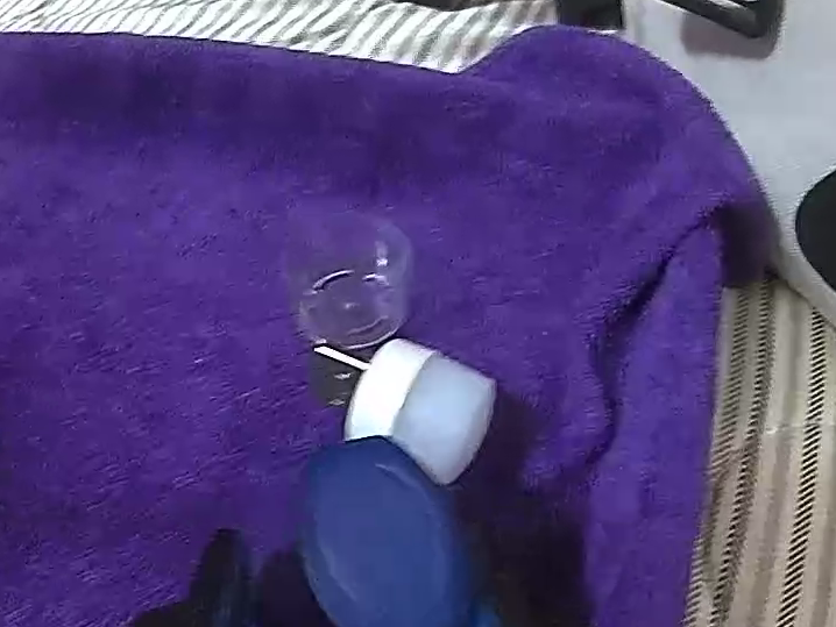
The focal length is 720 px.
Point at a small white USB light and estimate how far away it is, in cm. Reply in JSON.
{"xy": [420, 405], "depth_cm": 12.7}
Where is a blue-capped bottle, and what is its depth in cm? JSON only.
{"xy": [382, 568], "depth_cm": 10.3}
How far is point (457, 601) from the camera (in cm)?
9.9
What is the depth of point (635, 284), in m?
0.139
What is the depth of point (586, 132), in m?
0.152
